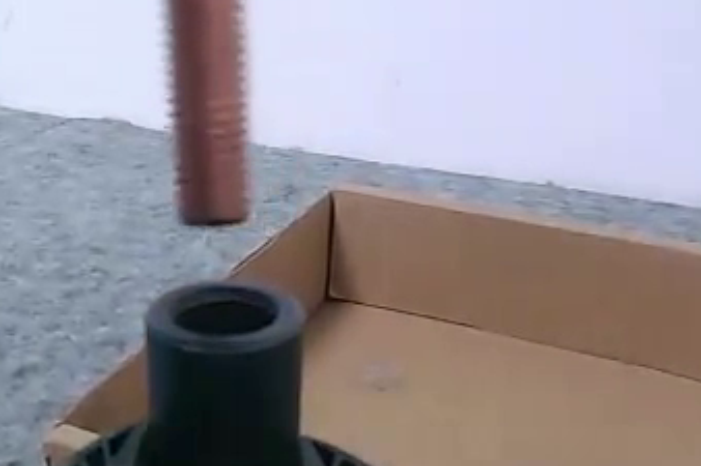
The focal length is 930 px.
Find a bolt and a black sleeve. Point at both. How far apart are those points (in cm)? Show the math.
Bolt: pixel (200, 36), depth ≈ 9.9 cm
Black sleeve: pixel (222, 386), depth ≈ 11.3 cm
Offset across the image ≈ 3.9 cm
Depth offset = 11.3 − 9.9 = 1.4 cm
Straight-line distance = √(offset across the image² + depth offset²) = √(3.9² + 1.4²) = 4.1 cm
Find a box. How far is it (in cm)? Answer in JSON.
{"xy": [596, 303], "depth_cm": 30.7}
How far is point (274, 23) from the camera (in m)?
0.522
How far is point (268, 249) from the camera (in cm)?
30.8
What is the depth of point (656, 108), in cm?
46.6
